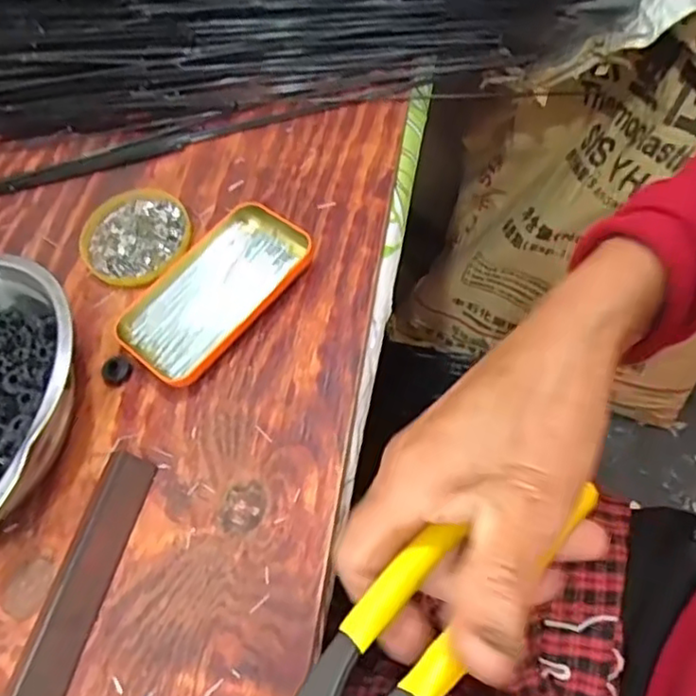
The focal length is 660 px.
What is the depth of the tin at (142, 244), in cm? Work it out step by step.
Edge pixels: (79, 237), (191, 236)
Physical span: about 8.6 cm
Apparent span = sqrt((191 - 79)^2 + (237 - 236)^2) = 112 px
Distance from the camera = focal length * physical span / apparent span = 660 * 8.6 / 112 = 50.7 cm
